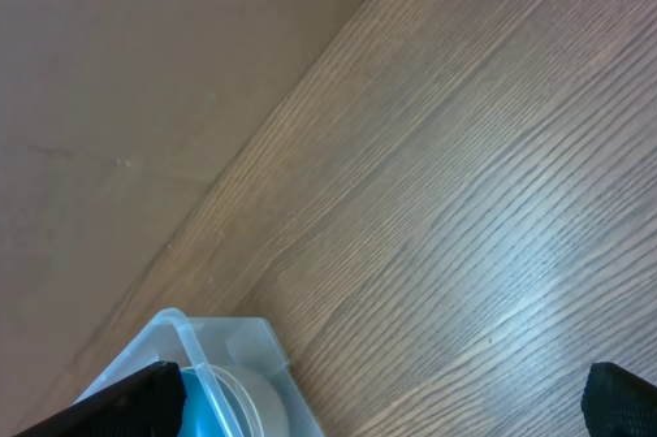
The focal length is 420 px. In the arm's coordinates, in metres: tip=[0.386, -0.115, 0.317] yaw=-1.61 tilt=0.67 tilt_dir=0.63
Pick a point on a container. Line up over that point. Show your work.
Container: at (227, 353)
Going straight down, the gripper lands at: (533, 296)
Offset right in the picture: about -0.321 m
Offset up in the picture: about -0.072 m
Picture right, in the arm's axes = (cos(yaw), sin(yaw)) = (cos(-1.61), sin(-1.61)) = (-0.039, -0.999)
Picture up, in the arm's axes = (-sin(yaw), cos(yaw)) = (0.999, -0.039)
Move = offset right * picture right + offset up * picture up = -0.321 * (-0.039, -0.999) + (-0.072) * (0.999, -0.039) = (-0.059, 0.323) m
Goal = tip + move = (0.386, -0.115) + (-0.059, 0.323) = (0.327, 0.208) m
Distance to move = sqrt((-0.059)^2 + 0.323^2) = 0.328 m
Lined up before the move (within 0.02 m)? 0.328 >= 0.02, so no
